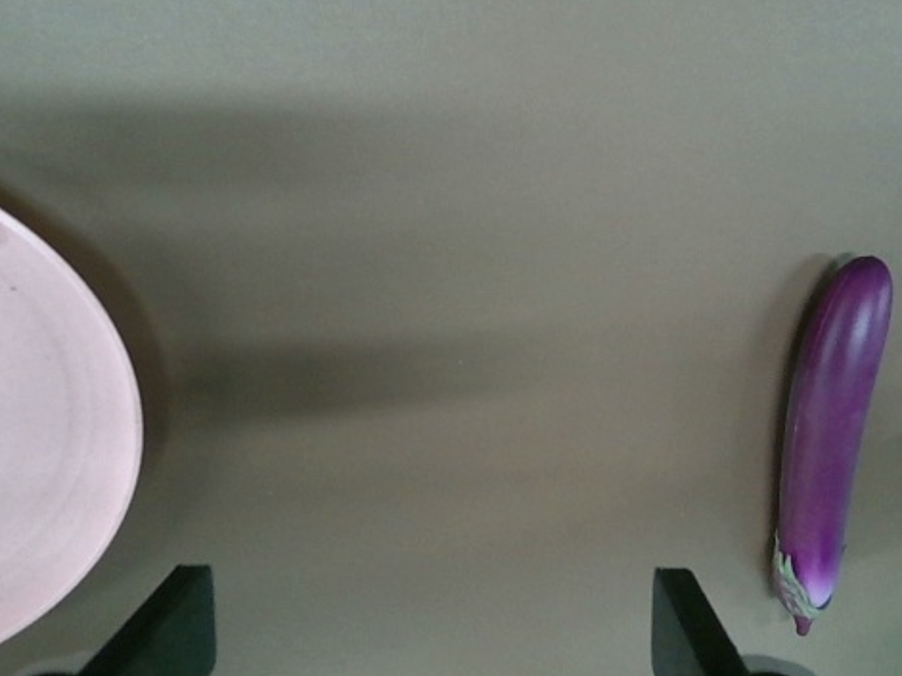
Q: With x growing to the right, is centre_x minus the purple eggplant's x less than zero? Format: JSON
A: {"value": "yes"}
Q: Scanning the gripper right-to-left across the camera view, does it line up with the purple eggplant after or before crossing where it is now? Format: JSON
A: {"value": "before"}
